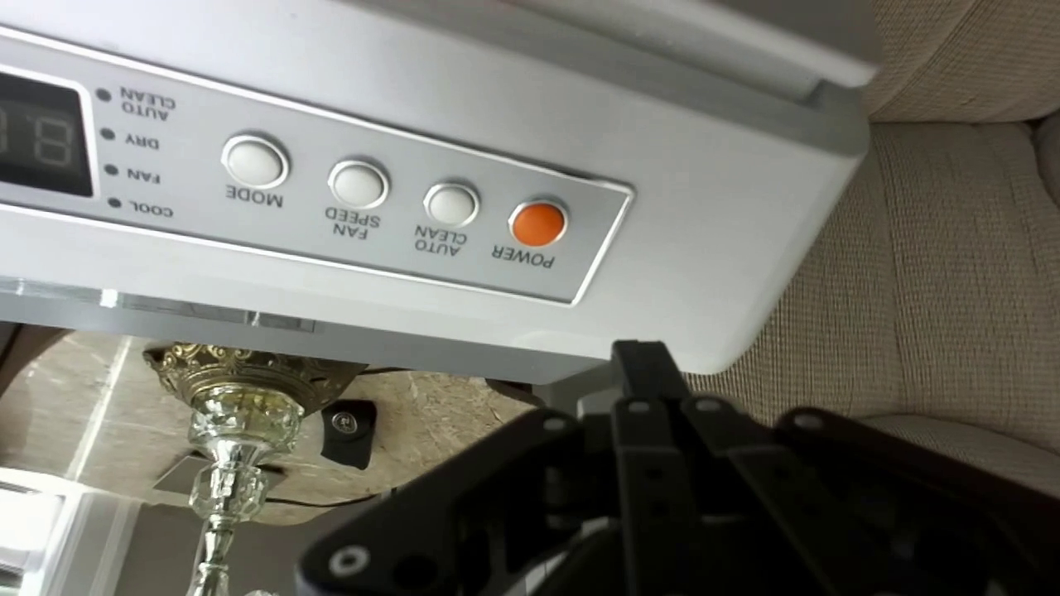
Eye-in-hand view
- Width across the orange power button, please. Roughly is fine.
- 17 millimeters
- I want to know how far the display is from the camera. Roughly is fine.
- 143 millimeters
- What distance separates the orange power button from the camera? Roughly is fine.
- 178 millimeters
